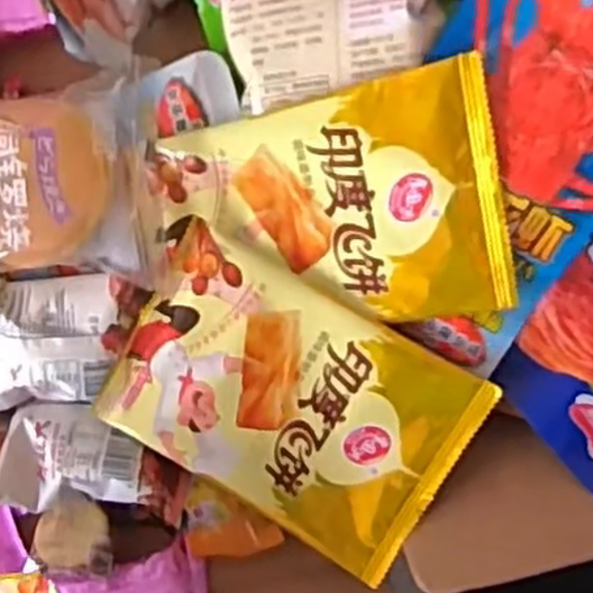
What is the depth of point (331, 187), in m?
0.360
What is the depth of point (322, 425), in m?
0.385
